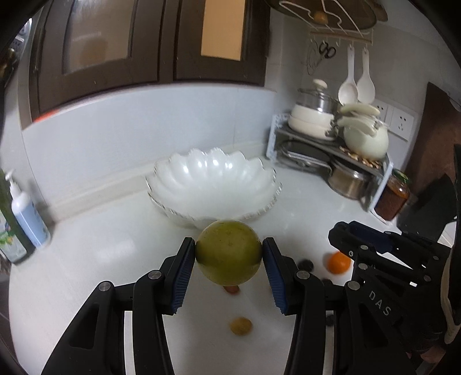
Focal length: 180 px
(1) Wider than 0.9 in? I mean the large yellow-green fruit.
a: No
b: Yes
Solution: b
(2) depth of the white scalloped bowl
a: 16.8 in
b: 11.9 in
Solution: a
